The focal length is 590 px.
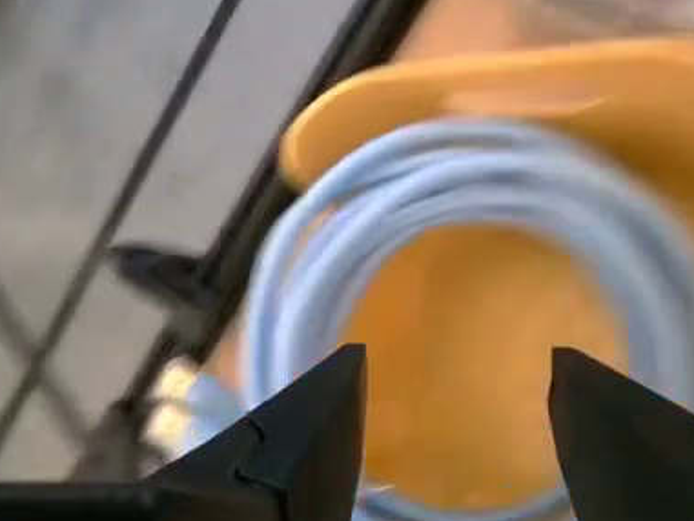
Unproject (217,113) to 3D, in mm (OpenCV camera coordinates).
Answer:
(-332, -381, 1572)

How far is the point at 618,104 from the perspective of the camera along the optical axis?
0.506 feet

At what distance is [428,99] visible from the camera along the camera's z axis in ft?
0.58

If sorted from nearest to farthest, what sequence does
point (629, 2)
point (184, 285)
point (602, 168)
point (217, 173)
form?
1. point (602, 168)
2. point (629, 2)
3. point (184, 285)
4. point (217, 173)

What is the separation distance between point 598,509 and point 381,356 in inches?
5.97

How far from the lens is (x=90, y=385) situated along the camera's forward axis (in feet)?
5.57

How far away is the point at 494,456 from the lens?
0.700 ft

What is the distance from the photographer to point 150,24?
1796mm

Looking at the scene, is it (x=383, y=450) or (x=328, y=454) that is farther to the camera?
(x=383, y=450)

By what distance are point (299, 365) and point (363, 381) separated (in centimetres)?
8.2

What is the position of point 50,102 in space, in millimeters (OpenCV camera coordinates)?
(-972, -518, 2033)

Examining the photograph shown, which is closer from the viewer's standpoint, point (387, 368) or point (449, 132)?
point (449, 132)

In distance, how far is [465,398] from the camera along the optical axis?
0.23m

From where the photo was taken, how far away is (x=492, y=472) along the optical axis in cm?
21.2

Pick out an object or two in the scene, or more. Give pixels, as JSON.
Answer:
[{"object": "white coiled cable", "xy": [487, 172]}]

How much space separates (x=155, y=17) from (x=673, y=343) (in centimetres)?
190.5

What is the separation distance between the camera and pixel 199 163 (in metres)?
1.58

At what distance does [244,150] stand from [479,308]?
1.33 metres
